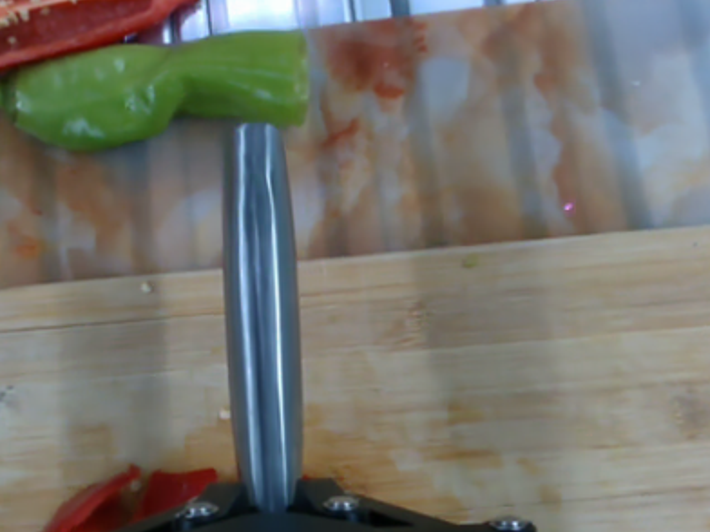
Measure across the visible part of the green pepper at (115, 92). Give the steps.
Real size: about 3.9 cm
Opposite edges: (110, 48), (122, 143)
Apparent size = sqrt((122 - 110)^2 + (143 - 48)^2) = 96 px
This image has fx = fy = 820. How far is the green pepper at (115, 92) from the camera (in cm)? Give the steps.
Distance from the camera = focal length * real size / apparent size = 820 * 3.9 / 96 = 33.3 cm
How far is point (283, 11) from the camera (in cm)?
36.1
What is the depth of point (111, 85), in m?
0.328
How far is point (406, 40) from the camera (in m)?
0.354
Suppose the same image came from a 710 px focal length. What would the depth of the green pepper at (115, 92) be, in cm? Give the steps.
Distance from the camera = focal length * real size / apparent size = 710 * 3.9 / 96 = 28.8 cm
